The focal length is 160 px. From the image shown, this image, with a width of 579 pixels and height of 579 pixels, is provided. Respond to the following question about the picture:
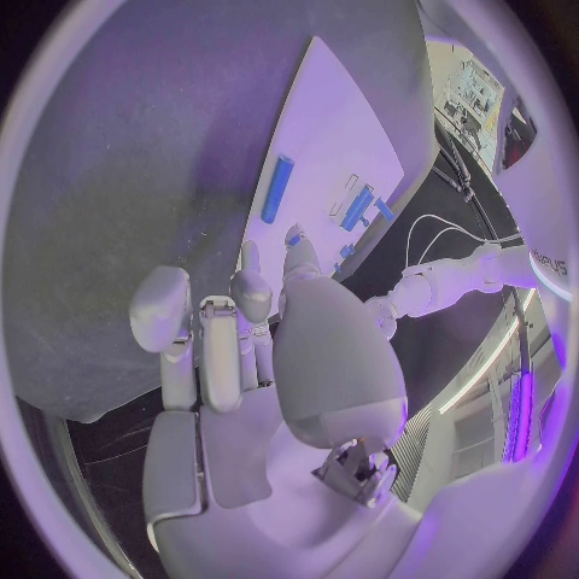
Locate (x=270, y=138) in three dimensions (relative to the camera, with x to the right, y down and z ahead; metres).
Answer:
(-0.010, -0.094, 0.107)

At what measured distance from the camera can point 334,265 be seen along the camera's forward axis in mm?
422

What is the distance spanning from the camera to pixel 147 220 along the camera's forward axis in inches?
3.39

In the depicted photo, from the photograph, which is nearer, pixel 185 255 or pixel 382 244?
pixel 185 255

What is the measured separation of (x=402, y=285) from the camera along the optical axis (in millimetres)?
359

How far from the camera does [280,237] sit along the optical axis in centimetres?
19.7

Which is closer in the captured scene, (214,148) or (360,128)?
(214,148)

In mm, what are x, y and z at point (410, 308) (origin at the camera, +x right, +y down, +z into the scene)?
(328, 41, 344)

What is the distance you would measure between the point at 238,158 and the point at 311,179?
84 mm

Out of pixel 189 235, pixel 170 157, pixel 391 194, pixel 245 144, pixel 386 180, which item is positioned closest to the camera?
pixel 170 157

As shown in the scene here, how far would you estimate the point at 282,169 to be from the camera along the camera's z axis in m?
0.12

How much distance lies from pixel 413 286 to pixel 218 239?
1.429 feet

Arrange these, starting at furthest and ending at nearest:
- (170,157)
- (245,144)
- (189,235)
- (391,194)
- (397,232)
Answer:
(397,232), (391,194), (189,235), (245,144), (170,157)

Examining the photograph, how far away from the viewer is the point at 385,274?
0.66 meters

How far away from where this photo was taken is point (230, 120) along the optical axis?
0.08m

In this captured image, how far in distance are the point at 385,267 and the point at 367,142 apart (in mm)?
621

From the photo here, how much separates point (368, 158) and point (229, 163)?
193 mm

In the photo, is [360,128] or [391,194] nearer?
[360,128]

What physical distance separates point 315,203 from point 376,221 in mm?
364

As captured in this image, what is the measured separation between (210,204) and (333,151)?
12.9 cm

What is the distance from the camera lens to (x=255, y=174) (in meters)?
0.12

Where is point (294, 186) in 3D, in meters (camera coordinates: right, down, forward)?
(0.011, -0.082, 0.151)

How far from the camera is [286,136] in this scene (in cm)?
10.7
